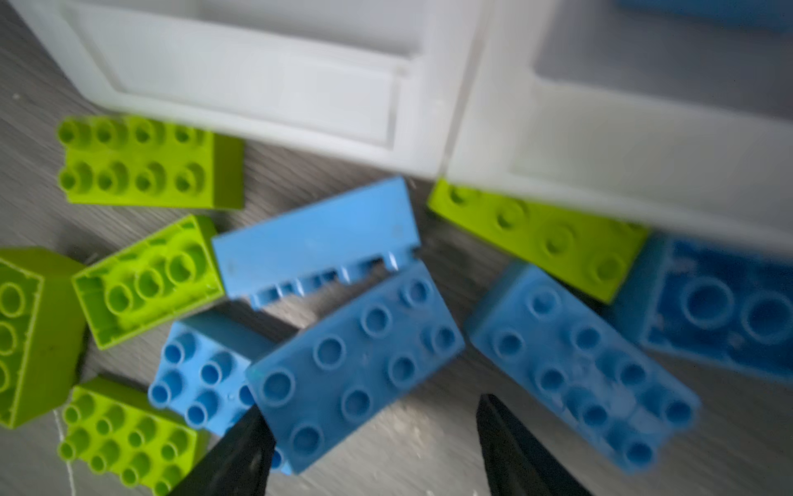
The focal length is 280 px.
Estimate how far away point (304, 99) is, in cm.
7.6
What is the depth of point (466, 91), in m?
0.060
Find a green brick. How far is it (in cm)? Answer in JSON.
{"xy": [136, 160], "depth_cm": 10.3}
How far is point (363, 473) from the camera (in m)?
0.119
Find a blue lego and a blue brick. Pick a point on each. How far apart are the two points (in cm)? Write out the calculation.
Blue lego: at (282, 257), depth ≈ 8.6 cm
Blue brick: at (541, 335), depth ≈ 8.9 cm
Gap across the image ≈ 8.5 cm
Depth gap = 8.9 − 8.6 = 0.3 cm
Distance = √(gap across the image² + depth gap²) = √(8.5² + 0.3²) = 8.5 cm
